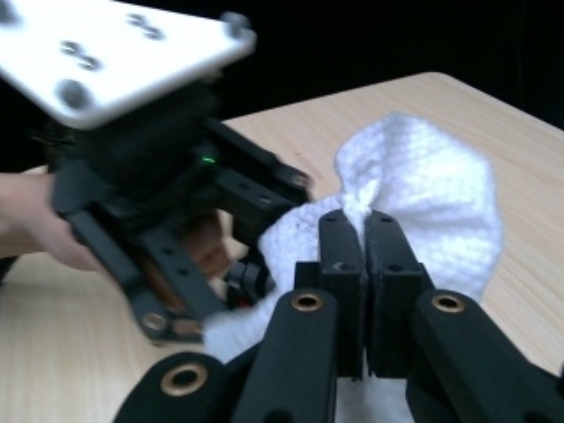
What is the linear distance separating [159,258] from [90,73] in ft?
0.216

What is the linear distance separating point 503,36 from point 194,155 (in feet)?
4.379

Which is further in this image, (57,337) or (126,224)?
(57,337)

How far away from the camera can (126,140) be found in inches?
5.18

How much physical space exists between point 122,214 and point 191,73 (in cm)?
6.0

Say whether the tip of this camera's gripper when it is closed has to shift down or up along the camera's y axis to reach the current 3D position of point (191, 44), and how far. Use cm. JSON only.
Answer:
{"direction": "up", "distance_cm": 5.9}

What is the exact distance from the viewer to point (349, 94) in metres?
0.545

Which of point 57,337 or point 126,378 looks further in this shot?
point 57,337

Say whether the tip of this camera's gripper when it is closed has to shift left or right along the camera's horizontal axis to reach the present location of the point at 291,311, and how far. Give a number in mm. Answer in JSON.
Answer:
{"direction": "left", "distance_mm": 17}

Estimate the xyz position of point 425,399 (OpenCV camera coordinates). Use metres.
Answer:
(0.025, 0.033, 0.064)

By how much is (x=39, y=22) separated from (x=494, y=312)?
294 millimetres

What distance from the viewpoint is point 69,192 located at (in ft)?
0.499

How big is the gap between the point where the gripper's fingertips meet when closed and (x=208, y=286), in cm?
5.9

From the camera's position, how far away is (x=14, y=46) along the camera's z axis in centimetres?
11.3

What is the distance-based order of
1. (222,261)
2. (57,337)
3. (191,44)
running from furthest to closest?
(57,337) > (222,261) > (191,44)

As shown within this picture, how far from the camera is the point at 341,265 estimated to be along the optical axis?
0.077 meters

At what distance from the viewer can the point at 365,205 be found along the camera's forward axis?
109mm

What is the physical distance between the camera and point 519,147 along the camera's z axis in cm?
41.9

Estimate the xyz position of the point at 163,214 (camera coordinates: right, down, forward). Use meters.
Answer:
(-0.047, 0.001, 0.158)

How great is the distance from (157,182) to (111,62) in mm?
53

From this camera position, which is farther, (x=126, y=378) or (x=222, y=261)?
(x=126, y=378)

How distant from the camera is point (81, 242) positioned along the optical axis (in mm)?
152

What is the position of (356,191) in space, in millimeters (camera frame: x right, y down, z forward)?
(23, -6, 114)

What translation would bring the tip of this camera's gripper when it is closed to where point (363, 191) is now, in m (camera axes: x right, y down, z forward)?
(0.005, -0.013, 0.002)

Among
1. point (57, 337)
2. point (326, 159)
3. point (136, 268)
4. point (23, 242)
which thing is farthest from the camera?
point (326, 159)

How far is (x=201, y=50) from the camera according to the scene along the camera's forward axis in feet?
0.400

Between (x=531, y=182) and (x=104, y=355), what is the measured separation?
405 mm
